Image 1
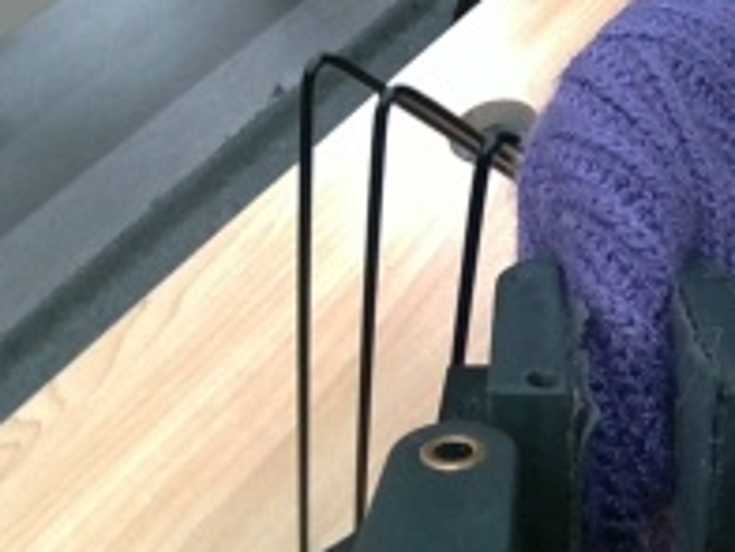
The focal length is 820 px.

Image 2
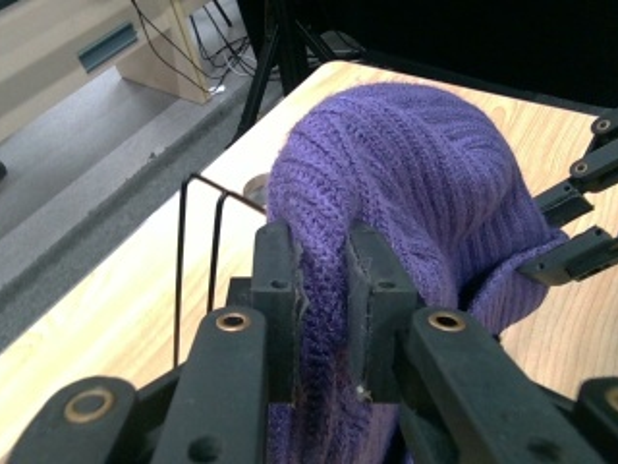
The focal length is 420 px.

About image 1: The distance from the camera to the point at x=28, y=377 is 127 centimeters.
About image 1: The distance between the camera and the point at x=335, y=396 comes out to 36 centimeters.
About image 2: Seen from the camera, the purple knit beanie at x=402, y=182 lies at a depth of 13 centimeters.
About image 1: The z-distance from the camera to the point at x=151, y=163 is 148 centimeters.
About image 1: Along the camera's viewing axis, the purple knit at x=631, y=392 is 9 centimeters out.
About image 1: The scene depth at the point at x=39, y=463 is 39 centimeters.
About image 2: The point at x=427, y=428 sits 7 centimeters from the camera.
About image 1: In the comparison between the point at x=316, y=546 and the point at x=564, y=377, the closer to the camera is the point at x=564, y=377.
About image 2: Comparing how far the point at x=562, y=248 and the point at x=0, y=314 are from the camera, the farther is the point at x=0, y=314.
